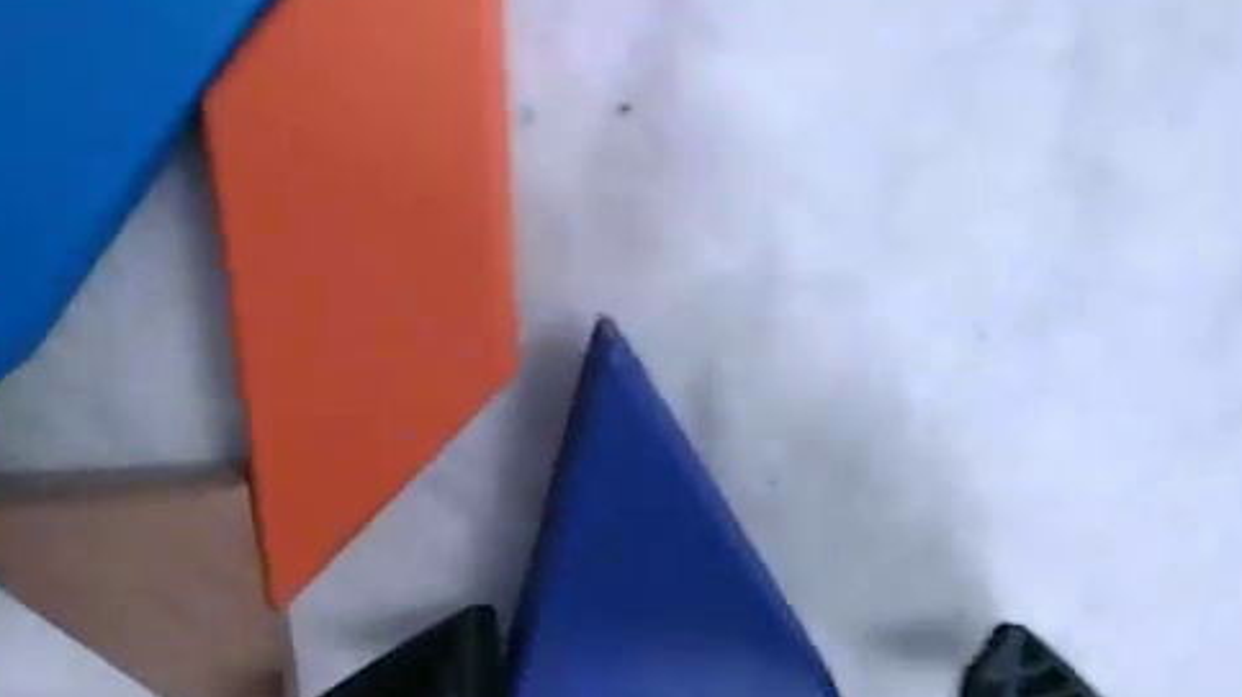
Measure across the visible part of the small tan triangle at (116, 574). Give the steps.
Real size ≈ 1.9 cm
Edge pixels: (75, 636), (185, 474)
Size in pixels = sqrt((185 - 75)^2 + (636 - 474)^2) = 196 px
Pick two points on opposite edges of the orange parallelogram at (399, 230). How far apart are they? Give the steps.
Real size ≈ 2.4 cm
Edge pixels: (224, 238), (509, 226)
Size in pixels = sqrt((509 - 224)^2 + (238 - 226)^2) = 285 px
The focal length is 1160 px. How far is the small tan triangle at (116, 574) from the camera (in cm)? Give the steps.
Depth = focal length * real size / size in pixels = 1160 * 1.9 / 196 = 11.2 cm
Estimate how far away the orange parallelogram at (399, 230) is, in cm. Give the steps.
Depth = focal length * real size / size in pixels = 1160 * 2.4 / 285 = 9.8 cm
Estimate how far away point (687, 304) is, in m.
0.110
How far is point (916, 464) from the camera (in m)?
0.116
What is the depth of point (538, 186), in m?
0.107
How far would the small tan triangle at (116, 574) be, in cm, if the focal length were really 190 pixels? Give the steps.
Depth = focal length * real size / size in pixels = 190 * 1.9 / 196 = 1.8 cm
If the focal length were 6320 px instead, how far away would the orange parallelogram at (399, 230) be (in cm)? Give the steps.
Depth = focal length * real size / size in pixels = 6320 * 2.4 / 285 = 53.2 cm
